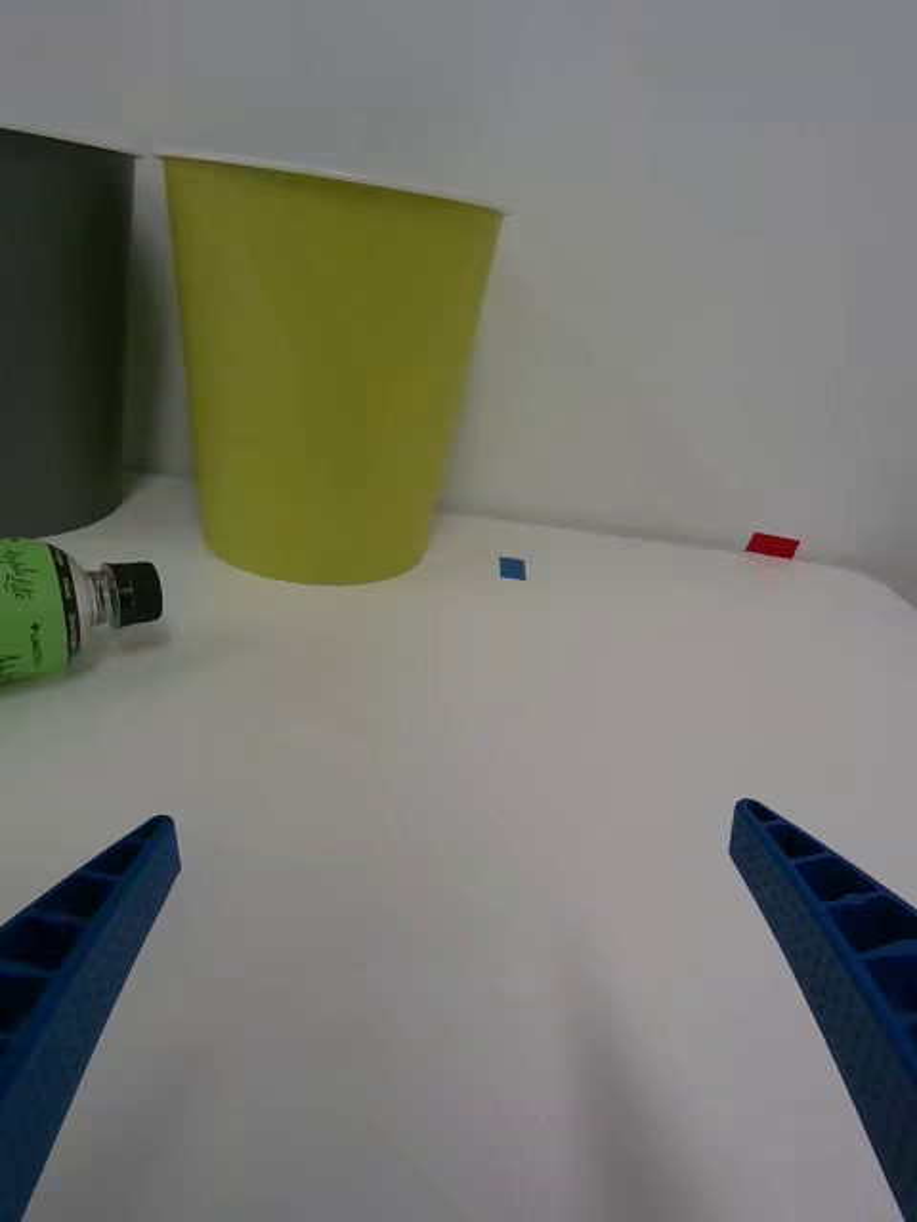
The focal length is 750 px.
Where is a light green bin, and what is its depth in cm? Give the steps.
Position in the image: (329, 373)
Edges: (267, 578), (335, 181)
Apparent span = sqrt((335 - 267)^2 + (578 - 181)^2) = 403 px
Physical span: about 23.2 cm
Distance from the camera = focal length * physical span / apparent span = 750 * 23.2 / 403 = 43.2 cm
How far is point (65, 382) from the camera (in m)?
0.453
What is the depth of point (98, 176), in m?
0.413
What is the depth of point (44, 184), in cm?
38.7
